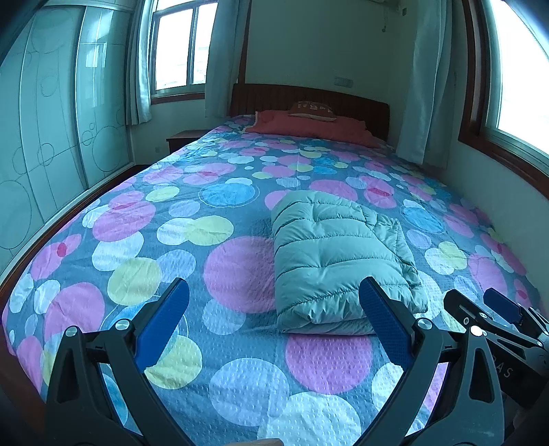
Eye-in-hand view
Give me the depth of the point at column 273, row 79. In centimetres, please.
163.2 centimetres

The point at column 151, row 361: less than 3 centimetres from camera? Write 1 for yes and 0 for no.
0

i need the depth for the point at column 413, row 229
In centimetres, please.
49.1 centimetres

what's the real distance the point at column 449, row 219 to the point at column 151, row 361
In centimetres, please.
82.8 centimetres

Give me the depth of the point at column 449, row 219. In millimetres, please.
553 millimetres

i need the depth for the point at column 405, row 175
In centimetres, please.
89.1 centimetres

